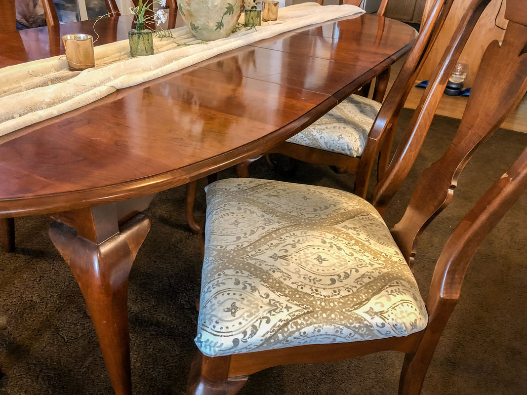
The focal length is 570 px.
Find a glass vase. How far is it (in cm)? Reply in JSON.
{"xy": [141, 40], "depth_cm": 131.7}
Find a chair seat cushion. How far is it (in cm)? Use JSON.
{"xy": [299, 270], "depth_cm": 105.7}
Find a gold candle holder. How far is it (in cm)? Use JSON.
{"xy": [79, 51], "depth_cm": 120.0}
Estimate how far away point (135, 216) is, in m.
1.034
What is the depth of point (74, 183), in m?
0.865
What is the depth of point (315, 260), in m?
1.077
